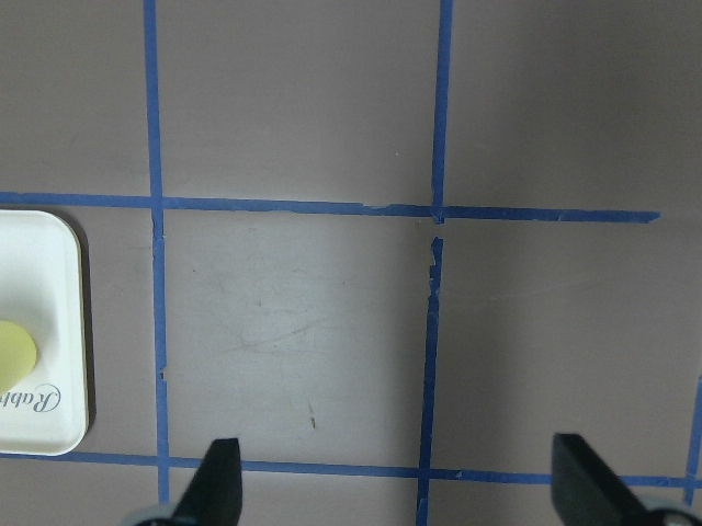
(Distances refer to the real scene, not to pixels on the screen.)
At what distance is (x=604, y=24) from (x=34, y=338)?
0.553m

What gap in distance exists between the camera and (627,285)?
17.18 inches

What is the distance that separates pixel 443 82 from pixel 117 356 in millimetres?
371

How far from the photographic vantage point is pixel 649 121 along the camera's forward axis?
1.363ft

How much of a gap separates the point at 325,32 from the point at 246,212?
0.161m

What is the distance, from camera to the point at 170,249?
442mm

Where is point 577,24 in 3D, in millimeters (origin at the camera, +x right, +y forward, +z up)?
(179, 406, 193)

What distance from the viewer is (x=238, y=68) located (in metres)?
0.418

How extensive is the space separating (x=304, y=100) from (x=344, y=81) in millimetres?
37

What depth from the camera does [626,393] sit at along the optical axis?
1.479 ft

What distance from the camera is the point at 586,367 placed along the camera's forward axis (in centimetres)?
44.8

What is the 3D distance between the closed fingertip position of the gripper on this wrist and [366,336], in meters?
0.289

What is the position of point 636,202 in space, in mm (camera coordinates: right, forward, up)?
(237, 426, 53)

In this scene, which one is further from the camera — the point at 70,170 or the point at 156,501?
the point at 156,501

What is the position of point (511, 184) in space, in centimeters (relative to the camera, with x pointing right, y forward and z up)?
(13.2, 42.6, 6.7)

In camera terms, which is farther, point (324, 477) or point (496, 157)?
point (324, 477)

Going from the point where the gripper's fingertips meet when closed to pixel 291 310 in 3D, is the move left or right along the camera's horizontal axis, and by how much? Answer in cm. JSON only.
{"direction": "left", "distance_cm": 6.8}

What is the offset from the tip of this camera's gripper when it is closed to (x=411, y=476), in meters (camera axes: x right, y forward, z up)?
(0.041, 0.308, -0.137)

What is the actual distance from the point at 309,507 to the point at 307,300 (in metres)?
0.198

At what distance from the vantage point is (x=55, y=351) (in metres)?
0.456

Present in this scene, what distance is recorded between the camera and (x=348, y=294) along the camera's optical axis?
444mm

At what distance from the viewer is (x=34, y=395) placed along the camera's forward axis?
1.517ft

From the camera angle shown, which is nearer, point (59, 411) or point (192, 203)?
point (192, 203)

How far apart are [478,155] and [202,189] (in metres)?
0.235

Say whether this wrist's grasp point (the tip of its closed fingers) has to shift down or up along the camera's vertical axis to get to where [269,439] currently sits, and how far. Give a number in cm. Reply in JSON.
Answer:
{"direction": "down", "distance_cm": 10.3}
